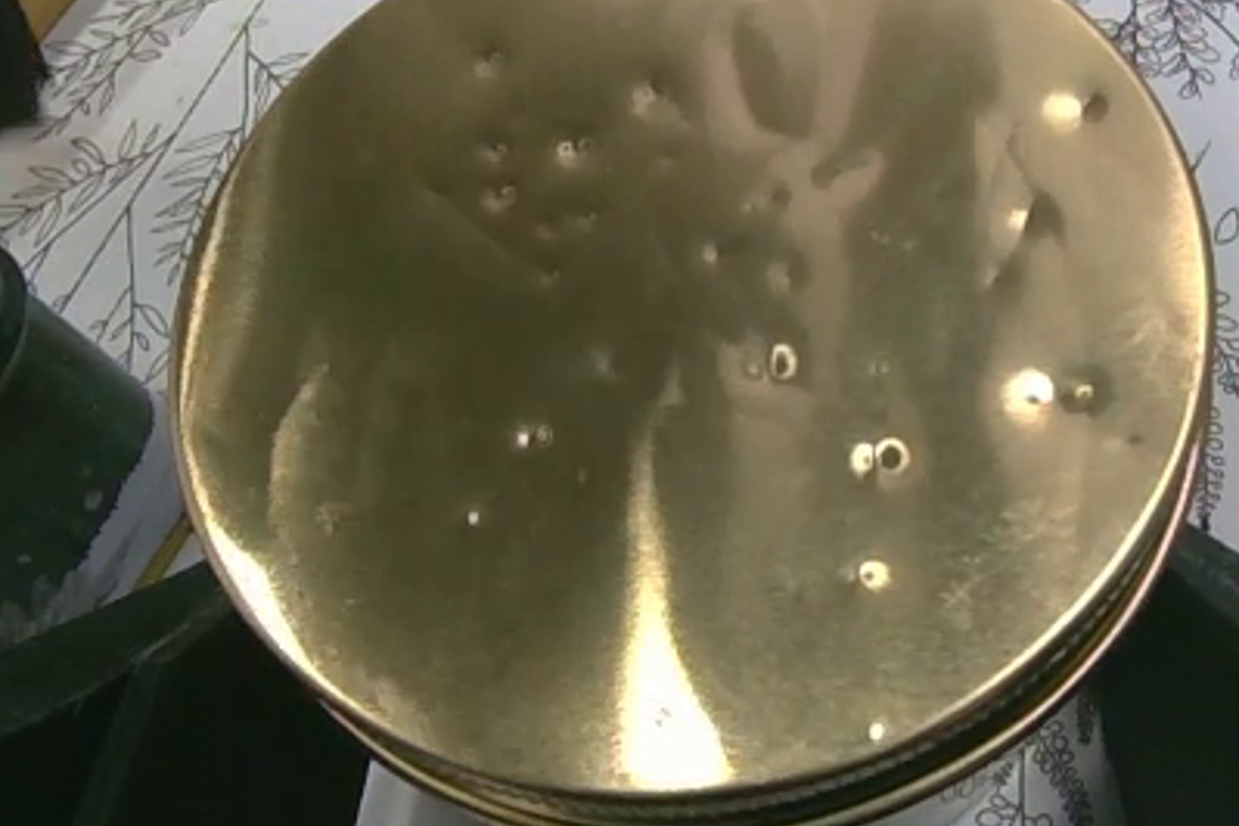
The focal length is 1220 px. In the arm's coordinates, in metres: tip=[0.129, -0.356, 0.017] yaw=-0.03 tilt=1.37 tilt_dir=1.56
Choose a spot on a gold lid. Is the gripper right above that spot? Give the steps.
Gold lid: at (697, 321)
Going straight down, the gripper lands at: (740, 509)
Offset right in the picture ≈ 0.004 m
Offset up in the picture ≈ -0.009 m (measured in the arm's xy plane; from this camera angle, the point appears above the landing spot)
Picture right, in the arm's axes = (cos(yaw), sin(yaw)) = (cos(-0.03), sin(-0.03)) = (1.000, -0.030)
Picture up, in the arm's axes = (-sin(yaw), cos(yaw)) = (0.030, 1.000)
Move = offset right × picture right + offset up × picture up = 0.004 × (1.000, -0.030) + (-0.009) × (0.030, 1.000) = (0.004, -0.009) m
Goal = tip + move = (0.129, -0.356) + (0.004, -0.009) = (0.133, -0.365) m
Distance to move = √(0.004² + (-0.009)²) = 0.010 m
Lined up (within 0.02 m)? 0.010 < 0.02, so yes
